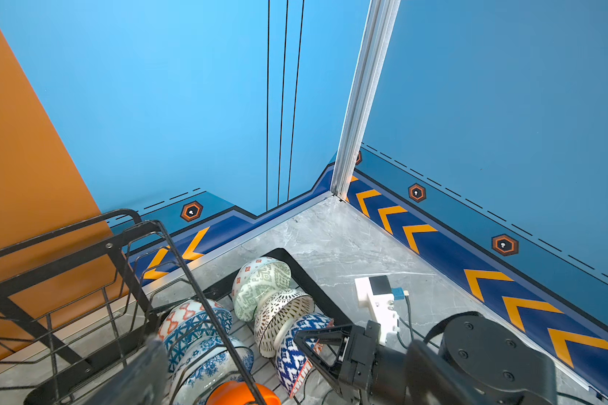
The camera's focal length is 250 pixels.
**Question:** How far does the camera sit from the orange bowl at (232, 396)?
A) 45.5 centimeters
B) 29.2 centimeters
**Answer:** B) 29.2 centimeters

**Question:** so is the orange bowl at (232, 396) left of the tool tip or what
A) Yes
B) No
**Answer:** A) Yes

**Question:** Give the vertical distance between the gripper's pointing direction and the orange bowl at (232, 396) in the hand-mounted camera view.
A) down: 22.3 centimeters
B) up: 22.3 centimeters
**Answer:** A) down: 22.3 centimeters

